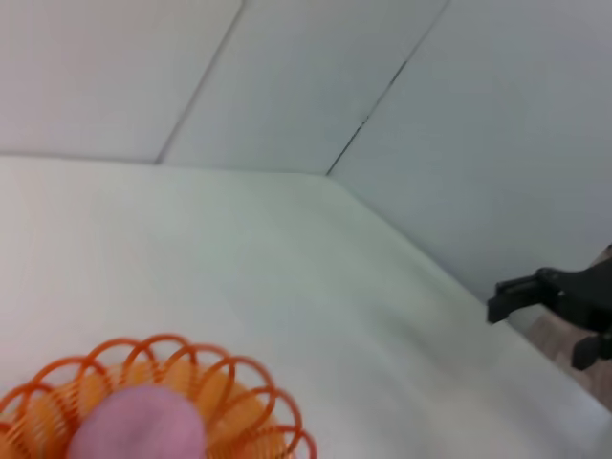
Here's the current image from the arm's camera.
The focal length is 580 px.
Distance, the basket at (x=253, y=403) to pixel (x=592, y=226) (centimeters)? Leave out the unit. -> 58.0
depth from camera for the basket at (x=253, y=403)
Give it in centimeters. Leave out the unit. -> 35.3
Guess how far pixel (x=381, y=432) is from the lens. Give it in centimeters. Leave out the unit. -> 42.9
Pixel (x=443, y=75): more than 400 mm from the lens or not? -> yes
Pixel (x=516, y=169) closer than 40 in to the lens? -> yes
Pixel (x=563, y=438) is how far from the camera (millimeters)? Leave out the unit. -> 603
